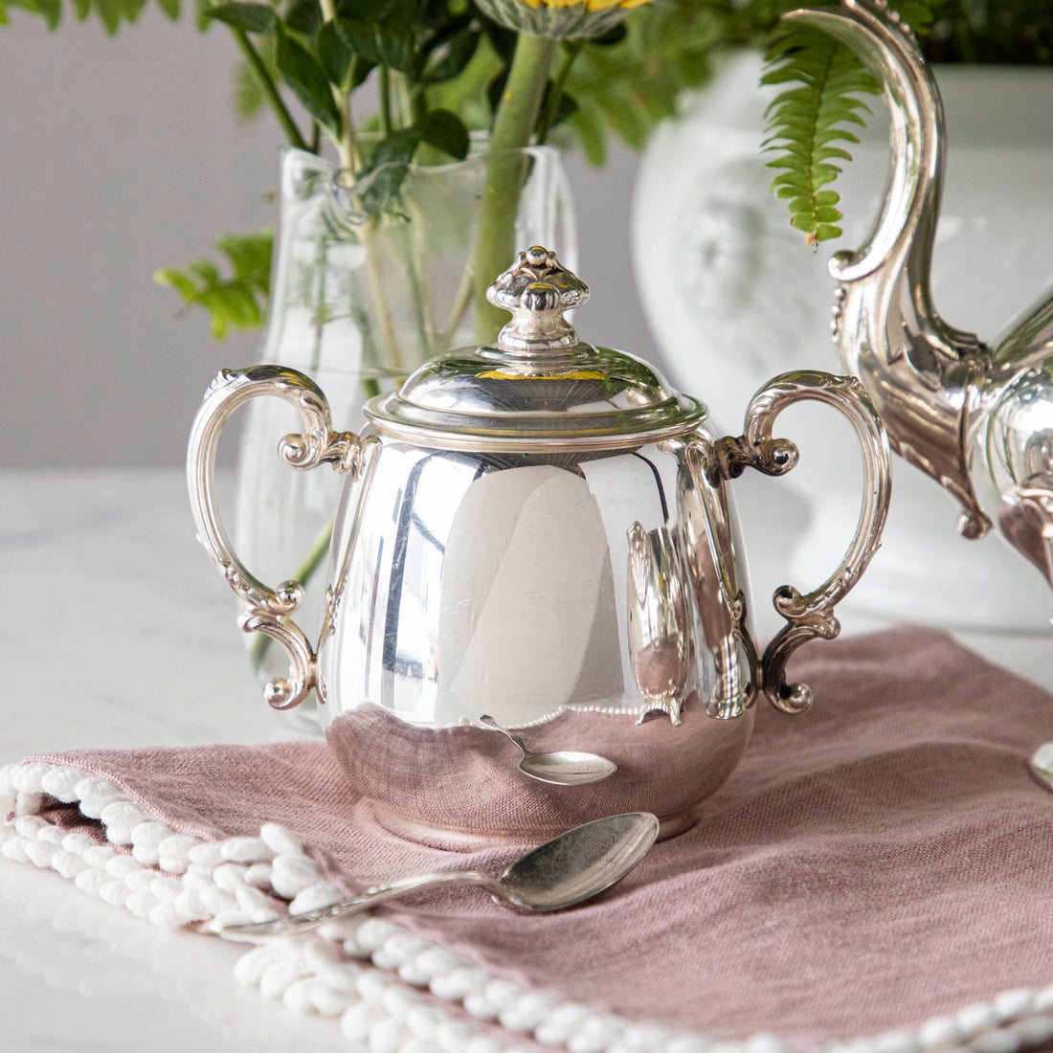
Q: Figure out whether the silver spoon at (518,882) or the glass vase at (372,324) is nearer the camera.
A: The silver spoon
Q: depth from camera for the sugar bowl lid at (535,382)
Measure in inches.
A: 20 in
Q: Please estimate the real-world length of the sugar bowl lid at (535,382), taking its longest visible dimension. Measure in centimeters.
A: 8 cm
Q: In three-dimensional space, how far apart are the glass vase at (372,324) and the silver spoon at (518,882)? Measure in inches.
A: 8 in
